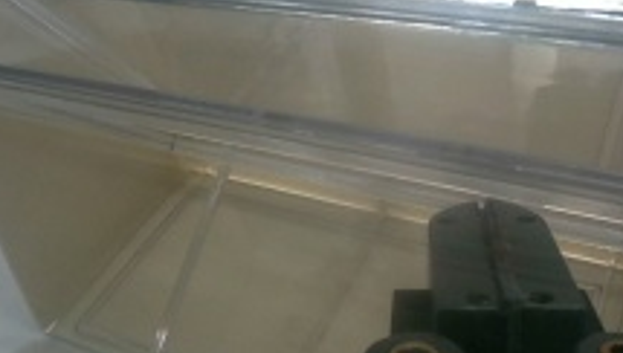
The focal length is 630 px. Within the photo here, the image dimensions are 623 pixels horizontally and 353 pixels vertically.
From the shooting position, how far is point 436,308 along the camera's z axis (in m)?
0.081

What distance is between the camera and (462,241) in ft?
0.345

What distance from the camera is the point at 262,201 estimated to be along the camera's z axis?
0.353 metres

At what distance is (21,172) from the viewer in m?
0.297

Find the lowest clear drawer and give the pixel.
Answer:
(291, 293)

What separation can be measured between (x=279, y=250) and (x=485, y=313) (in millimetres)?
249

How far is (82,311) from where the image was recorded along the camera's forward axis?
32.9cm

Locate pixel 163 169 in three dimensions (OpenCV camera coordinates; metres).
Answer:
(-0.077, -0.003, 0.361)

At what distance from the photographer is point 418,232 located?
309mm

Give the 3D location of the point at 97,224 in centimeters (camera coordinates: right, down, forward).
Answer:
(-10.4, 2.4, 33.4)

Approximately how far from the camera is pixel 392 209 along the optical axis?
0.326m

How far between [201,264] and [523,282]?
0.263 meters

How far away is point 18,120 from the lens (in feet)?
0.947

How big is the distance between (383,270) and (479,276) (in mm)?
212

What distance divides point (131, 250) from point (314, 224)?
0.316 feet
